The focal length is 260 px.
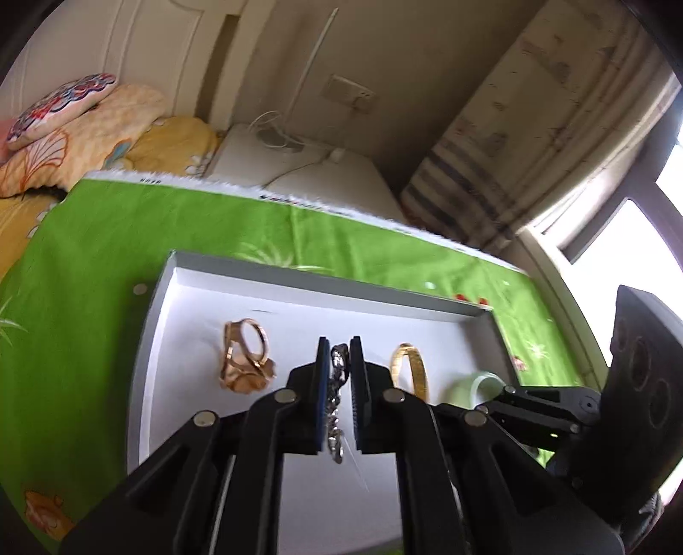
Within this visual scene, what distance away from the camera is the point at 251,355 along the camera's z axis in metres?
0.13

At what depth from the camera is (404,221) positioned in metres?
0.70

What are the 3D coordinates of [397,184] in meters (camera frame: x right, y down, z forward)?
(0.236, -0.402, 1.030)

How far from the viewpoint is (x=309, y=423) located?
68mm

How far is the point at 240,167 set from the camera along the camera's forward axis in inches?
21.18

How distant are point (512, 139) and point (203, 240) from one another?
30.65 inches

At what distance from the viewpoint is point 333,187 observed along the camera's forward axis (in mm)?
640

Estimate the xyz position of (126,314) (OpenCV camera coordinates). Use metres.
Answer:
(-0.136, 0.021, 0.125)

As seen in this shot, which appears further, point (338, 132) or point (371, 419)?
point (338, 132)

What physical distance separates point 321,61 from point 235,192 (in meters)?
0.69

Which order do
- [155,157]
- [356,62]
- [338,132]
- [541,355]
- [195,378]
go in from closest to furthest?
[195,378], [541,355], [155,157], [356,62], [338,132]

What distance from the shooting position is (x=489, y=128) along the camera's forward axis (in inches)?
21.67

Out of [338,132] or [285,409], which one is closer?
[285,409]

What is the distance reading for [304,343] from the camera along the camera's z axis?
17.2 cm

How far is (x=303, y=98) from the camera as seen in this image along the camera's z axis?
69.4cm

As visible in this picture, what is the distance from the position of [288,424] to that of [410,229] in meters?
0.32

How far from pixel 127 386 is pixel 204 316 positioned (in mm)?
68
